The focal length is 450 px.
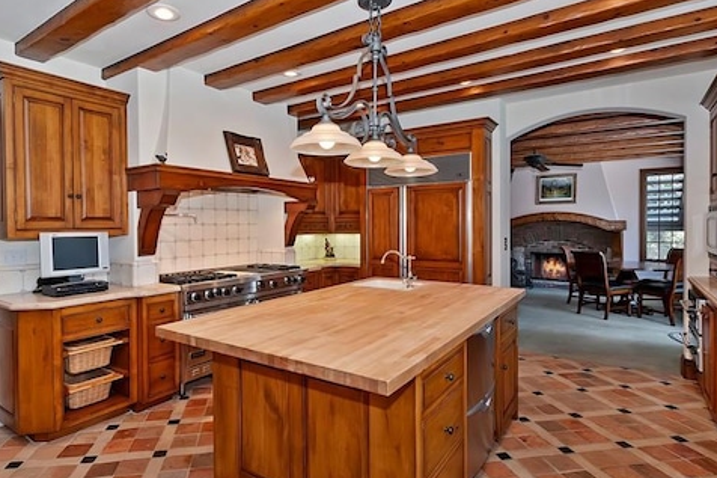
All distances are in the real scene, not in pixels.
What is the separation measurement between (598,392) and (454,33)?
2.92 metres

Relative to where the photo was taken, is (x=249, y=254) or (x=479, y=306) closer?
(x=479, y=306)

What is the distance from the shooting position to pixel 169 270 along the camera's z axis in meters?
3.85

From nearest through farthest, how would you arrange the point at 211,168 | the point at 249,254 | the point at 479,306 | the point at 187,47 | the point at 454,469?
the point at 454,469
the point at 479,306
the point at 187,47
the point at 211,168
the point at 249,254

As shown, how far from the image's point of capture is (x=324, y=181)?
17.7 feet

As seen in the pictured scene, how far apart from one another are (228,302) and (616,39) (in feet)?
11.1

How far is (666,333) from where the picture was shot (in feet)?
18.4

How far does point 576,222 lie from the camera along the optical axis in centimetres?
918

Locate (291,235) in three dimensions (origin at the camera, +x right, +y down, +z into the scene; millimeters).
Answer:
(-747, -37, 4852)

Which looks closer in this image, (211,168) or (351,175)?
(211,168)

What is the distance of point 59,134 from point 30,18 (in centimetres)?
74

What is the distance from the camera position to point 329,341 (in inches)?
68.5

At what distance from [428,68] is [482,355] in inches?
96.3

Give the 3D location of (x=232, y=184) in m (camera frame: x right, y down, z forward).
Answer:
(-1.08, -0.46, 3.72)

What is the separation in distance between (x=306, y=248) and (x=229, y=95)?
7.33 ft

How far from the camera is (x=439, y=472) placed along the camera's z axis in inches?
70.9

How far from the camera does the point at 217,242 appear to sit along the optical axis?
4297mm

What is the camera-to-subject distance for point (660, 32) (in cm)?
289

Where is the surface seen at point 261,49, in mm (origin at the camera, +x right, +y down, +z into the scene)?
(-711, -1379, 3164)

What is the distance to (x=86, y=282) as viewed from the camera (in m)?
3.04

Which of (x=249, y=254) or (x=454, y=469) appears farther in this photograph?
(x=249, y=254)

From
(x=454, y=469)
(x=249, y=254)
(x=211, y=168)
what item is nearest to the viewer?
(x=454, y=469)

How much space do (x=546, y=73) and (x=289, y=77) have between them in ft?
7.04
